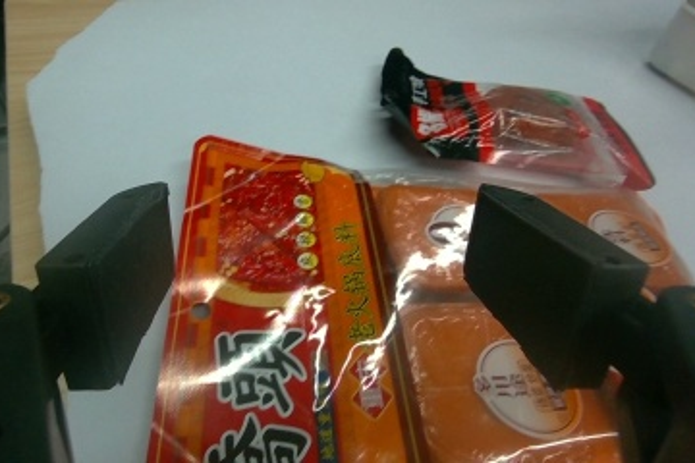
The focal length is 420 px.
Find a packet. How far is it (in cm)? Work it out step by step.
Location: (524, 128)
Opposite edges: (380, 93), (644, 161)
Size in the image = sqrt((644 - 380)^2 + (161 - 93)^2) = 273 px
Real size ≈ 15.5 cm
Distance from the camera = focal length * real size / size in the image = 420 * 15.5 / 273 = 23.8 cm
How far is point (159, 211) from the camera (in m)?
0.098
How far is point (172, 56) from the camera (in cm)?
28.9
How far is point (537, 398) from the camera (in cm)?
14.4
